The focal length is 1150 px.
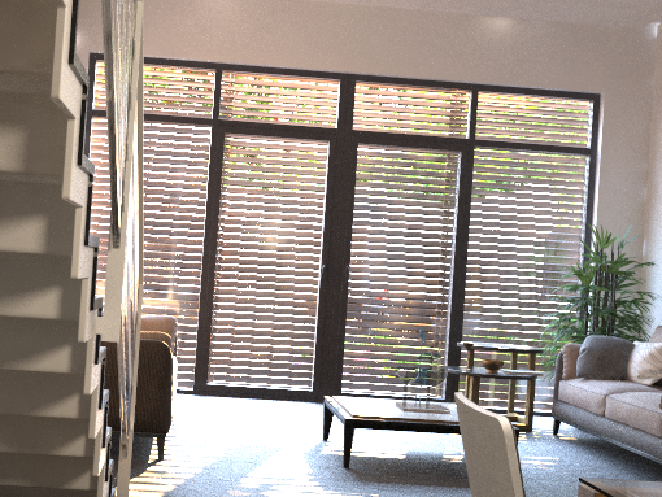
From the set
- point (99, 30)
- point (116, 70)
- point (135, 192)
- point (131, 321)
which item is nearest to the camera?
point (116, 70)

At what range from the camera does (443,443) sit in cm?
814

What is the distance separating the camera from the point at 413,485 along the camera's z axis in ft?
20.9

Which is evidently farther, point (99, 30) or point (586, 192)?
point (586, 192)

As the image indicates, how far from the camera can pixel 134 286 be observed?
4.29 metres

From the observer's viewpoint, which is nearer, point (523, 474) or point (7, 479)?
point (7, 479)

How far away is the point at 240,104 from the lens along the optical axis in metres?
10.1

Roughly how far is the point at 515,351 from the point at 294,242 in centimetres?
217

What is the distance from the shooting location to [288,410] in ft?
30.6

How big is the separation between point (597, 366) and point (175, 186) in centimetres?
389

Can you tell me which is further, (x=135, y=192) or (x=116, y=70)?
(x=135, y=192)

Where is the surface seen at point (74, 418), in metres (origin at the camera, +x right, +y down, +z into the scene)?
(-0.81, 0.54, 3.58)

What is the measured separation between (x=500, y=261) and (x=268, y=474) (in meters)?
4.58

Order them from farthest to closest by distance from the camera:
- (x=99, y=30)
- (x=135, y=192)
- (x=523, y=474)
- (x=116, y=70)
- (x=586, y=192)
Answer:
(x=586, y=192)
(x=99, y=30)
(x=523, y=474)
(x=135, y=192)
(x=116, y=70)

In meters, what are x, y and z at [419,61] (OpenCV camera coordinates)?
(0.78, -1.64, 10.15)

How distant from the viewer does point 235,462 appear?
666 centimetres

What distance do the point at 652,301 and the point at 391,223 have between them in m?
2.34

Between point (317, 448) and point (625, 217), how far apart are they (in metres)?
4.26

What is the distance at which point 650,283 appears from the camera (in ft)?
33.3

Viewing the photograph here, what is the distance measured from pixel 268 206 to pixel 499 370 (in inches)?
97.8

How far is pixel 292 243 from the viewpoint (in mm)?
10166

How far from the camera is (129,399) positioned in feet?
14.8

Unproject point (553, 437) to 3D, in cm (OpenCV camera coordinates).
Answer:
(170, 145, 889)
